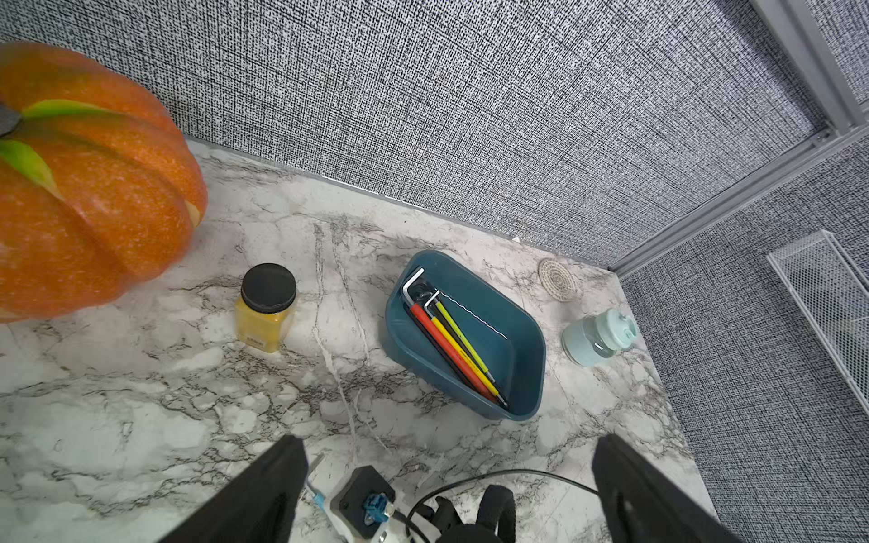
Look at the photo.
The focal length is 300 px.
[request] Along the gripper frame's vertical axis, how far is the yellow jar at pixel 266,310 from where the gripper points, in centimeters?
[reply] down 6
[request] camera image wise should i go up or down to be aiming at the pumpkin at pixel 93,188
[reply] up
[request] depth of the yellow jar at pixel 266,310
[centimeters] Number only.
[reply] 26
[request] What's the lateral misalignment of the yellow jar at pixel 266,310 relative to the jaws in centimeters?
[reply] left 15
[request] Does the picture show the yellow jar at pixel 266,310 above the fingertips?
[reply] yes
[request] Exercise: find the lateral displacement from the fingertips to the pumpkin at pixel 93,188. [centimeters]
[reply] left 25
